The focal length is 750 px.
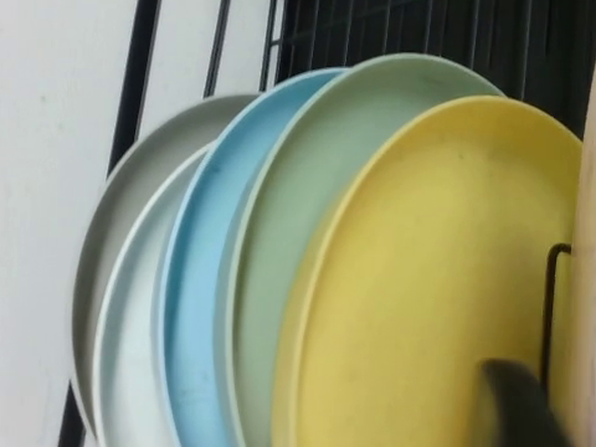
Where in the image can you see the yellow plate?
(431, 293)

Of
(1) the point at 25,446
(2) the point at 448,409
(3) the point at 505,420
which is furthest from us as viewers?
(1) the point at 25,446

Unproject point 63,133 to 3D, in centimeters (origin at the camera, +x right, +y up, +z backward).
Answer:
(-11.9, 4.6, -38.1)

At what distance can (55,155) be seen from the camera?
1.240 feet

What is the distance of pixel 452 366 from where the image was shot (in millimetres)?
260

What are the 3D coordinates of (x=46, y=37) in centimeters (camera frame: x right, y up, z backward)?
(-12.5, 9.3, -37.6)

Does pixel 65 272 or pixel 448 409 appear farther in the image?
pixel 65 272

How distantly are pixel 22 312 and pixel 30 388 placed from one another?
0.122 feet

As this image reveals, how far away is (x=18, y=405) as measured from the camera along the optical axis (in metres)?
0.36

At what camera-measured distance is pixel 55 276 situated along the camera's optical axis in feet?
1.24

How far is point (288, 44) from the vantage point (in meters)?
0.48

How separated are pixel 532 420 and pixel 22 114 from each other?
1.085 feet

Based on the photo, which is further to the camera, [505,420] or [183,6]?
[183,6]

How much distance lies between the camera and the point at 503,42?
1.410 feet

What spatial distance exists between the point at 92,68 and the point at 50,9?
35 mm

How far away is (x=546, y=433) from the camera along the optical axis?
8.8 cm

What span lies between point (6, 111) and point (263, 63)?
166 millimetres

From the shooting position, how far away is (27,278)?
367 mm
